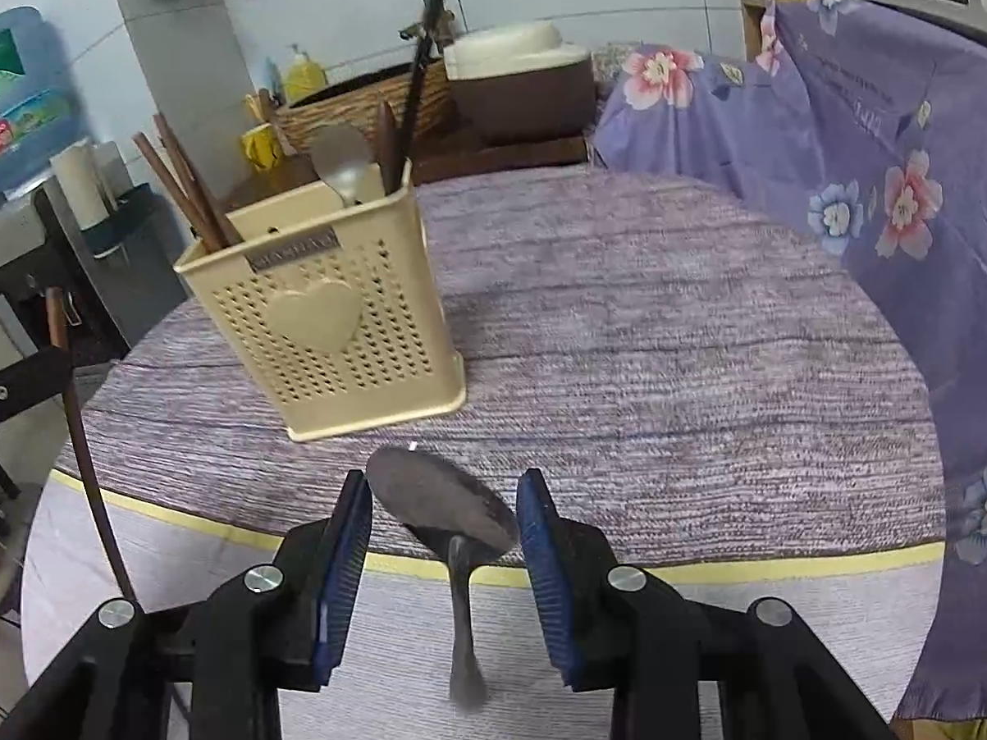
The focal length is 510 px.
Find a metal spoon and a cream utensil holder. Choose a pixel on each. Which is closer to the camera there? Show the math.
Metal spoon: pixel (445, 505), depth ≈ 11.3 cm
Cream utensil holder: pixel (331, 312), depth ≈ 28.4 cm
Compare the depths: 11.3 < 28.4
Closer to the camera: metal spoon
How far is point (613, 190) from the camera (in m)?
0.53
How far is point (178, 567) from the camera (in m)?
0.29
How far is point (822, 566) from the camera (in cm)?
18.0
